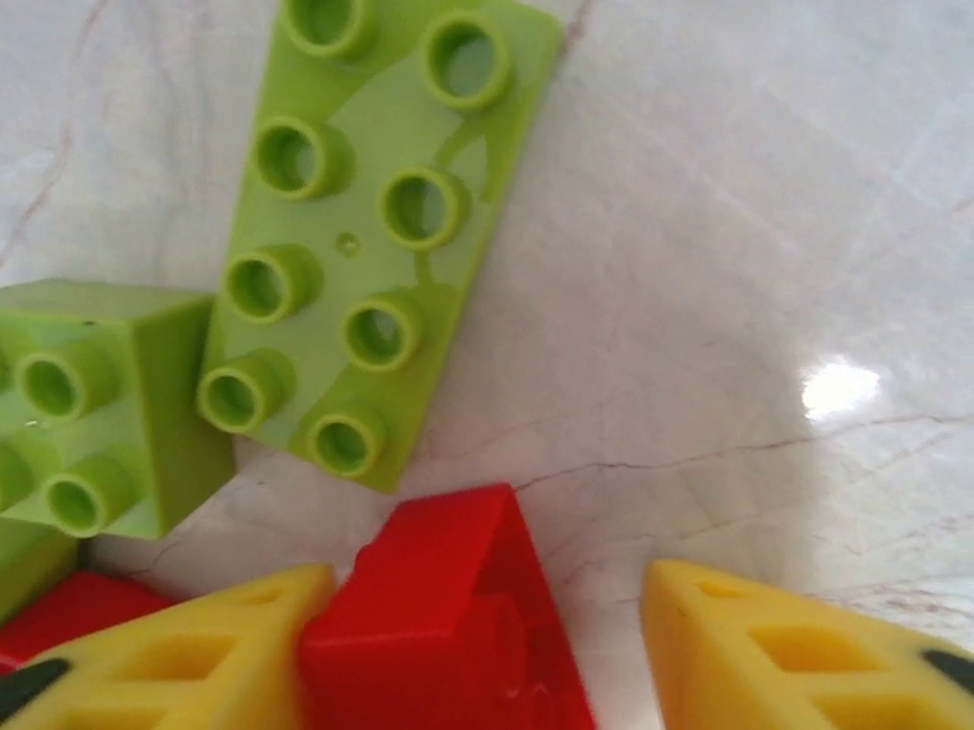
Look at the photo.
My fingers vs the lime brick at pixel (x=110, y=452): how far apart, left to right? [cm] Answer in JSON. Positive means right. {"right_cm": -5.1}
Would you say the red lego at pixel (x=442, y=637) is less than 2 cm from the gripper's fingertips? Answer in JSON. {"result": false}
